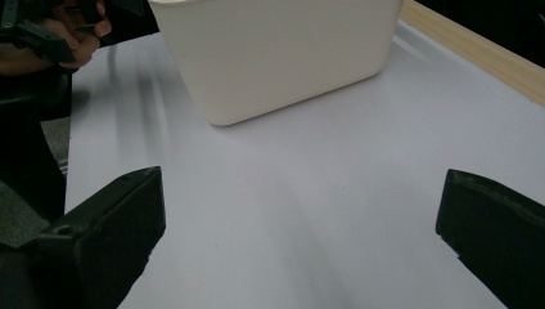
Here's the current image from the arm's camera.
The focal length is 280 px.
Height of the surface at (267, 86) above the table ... 47 mm
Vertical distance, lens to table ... 231 mm
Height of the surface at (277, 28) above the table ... 107 mm
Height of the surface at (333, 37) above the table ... 81 mm
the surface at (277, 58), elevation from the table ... 76 mm
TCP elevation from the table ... 138 mm
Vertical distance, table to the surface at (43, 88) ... 52 mm
